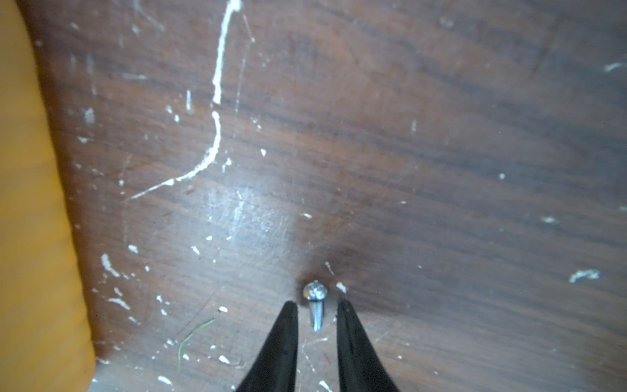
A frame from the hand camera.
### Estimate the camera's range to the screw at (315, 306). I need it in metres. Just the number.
0.097

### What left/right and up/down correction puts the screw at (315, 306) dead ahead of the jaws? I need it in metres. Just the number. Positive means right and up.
0.000, 0.002

